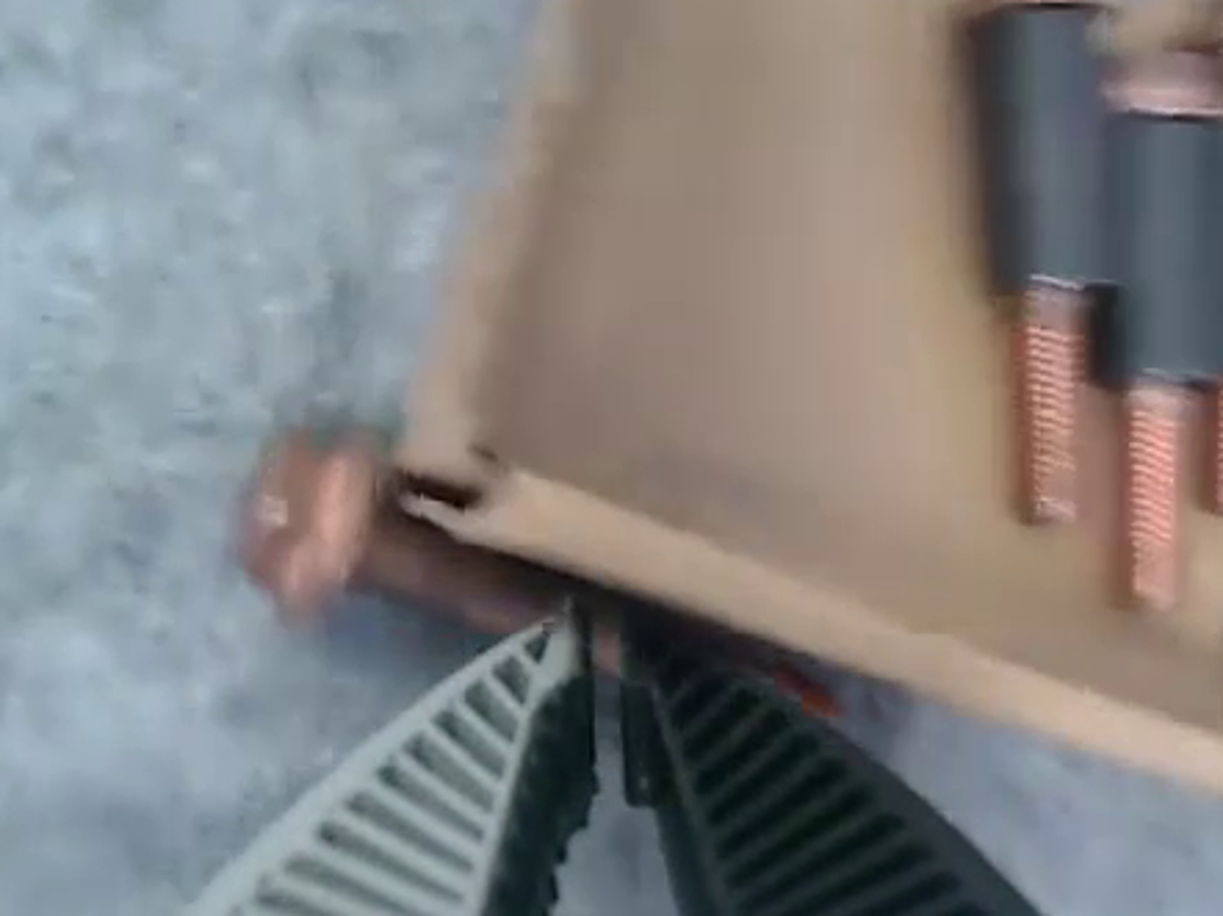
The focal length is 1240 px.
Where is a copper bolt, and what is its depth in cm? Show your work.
Pixel: (1052, 308)
Edge pixels: (1040, 522), (1050, 287)
Apparent size = sqrt((1050 - 1040)^2 + (522 - 287)^2) = 235 px
True size ≈ 3.1 cm
Depth = focal length * true size / apparent size = 1240 * 3.1 / 235 = 16.4 cm
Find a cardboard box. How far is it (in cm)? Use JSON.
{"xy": [709, 391], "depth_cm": 15.3}
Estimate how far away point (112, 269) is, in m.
0.13
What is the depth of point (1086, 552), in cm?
17.5
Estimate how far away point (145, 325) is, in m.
0.13
